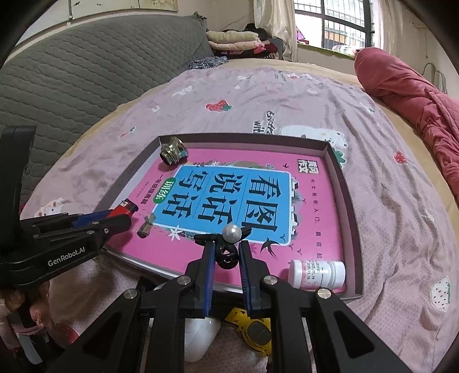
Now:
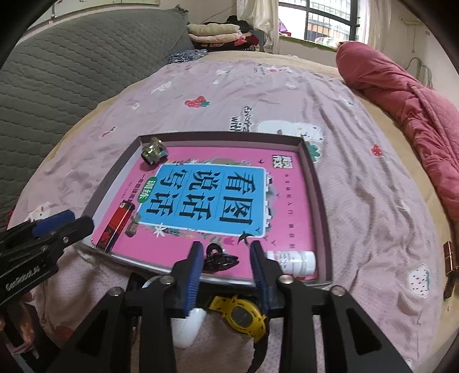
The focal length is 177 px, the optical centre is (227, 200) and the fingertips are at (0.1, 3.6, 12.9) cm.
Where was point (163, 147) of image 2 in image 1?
[183, 147]
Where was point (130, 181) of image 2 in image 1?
[147, 181]
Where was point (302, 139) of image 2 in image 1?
[327, 143]
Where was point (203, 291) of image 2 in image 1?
[217, 300]
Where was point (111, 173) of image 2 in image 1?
[127, 172]
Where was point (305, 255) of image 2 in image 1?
[335, 265]
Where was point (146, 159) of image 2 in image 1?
[164, 159]
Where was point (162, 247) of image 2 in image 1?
[177, 251]
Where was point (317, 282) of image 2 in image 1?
[344, 295]
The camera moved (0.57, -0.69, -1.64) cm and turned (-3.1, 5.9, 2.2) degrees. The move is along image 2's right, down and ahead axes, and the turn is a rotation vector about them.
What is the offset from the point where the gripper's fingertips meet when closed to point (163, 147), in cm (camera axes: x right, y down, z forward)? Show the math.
In image 1: (183, 147)
Lens distortion: too large to triangulate
Depth ≈ 25.9 cm
Right of the camera ≈ -10.2 cm
Down from the camera ≈ -8.5 cm
From the fingertips = (right, down, depth) − fingertips = (-10.2, -8.5, 25.9) − (0.1, 3.6, 12.9) = (-10.3, -12.1, 13.0) cm
Between the fingers? no
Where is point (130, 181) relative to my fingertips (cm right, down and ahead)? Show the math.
In image 1: (147, 181)
Lens distortion: too large to triangulate
Depth ≈ 25.7 cm
Right of the camera ≈ -16.0 cm
Down from the camera ≈ -3.2 cm
From the fingertips = (right, down, depth) − fingertips = (-16.0, -3.2, 25.7) − (0.1, 3.6, 12.9) = (-16.1, -6.8, 12.8) cm
Between the fingers? no
